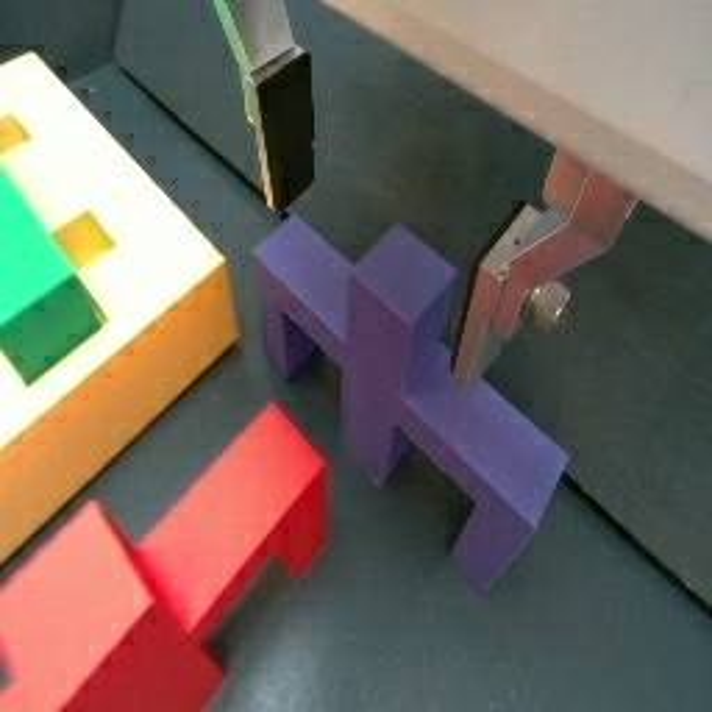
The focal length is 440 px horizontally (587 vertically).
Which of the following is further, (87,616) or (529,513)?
(529,513)

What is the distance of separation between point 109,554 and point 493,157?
0.231 metres

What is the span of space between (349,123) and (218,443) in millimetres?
175

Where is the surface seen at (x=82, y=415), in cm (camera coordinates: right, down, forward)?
(-12.5, 2.1, 20.2)

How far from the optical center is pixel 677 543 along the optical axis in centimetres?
21.0

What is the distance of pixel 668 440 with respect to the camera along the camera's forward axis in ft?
0.689

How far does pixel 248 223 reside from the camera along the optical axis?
0.322 metres

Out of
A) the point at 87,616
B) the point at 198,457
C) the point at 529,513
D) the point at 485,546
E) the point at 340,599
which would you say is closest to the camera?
the point at 87,616

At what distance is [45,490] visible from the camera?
0.675 feet

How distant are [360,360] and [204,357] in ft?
0.360

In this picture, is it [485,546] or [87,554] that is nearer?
[87,554]

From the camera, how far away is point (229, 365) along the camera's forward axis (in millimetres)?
265

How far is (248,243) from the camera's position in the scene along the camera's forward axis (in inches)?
12.31

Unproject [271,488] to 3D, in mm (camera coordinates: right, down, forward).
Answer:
(-28, 37, 160)

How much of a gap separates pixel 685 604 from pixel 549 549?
0.217 ft

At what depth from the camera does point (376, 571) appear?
214 millimetres

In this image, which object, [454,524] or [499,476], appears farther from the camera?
[454,524]

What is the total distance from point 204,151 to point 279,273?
19.9 cm

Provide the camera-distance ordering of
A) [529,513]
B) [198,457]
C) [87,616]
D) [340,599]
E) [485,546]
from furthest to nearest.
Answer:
1. [198,457]
2. [340,599]
3. [485,546]
4. [529,513]
5. [87,616]

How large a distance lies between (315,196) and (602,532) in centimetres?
23.2

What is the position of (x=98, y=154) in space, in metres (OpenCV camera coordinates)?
(-0.154, -0.093, 0.266)

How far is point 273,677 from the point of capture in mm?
191

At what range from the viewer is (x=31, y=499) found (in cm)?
20.2
